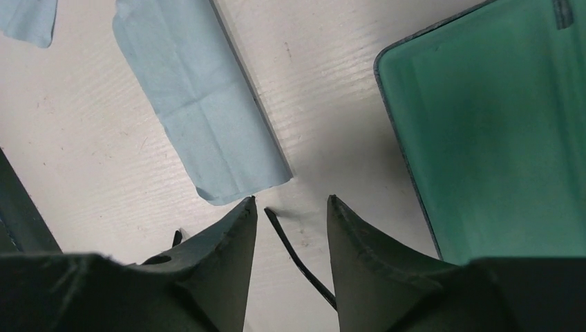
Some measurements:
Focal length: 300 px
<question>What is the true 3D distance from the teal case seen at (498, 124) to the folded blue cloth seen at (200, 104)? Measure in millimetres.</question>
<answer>160mm</answer>
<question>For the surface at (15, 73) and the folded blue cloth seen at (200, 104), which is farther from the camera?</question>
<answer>the surface at (15, 73)</answer>
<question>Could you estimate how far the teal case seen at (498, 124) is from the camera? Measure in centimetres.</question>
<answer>13.7cm</answer>
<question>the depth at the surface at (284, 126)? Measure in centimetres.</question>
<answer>17.1cm</answer>
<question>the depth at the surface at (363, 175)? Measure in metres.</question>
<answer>0.166m</answer>
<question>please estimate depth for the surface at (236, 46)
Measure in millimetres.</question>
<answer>166mm</answer>
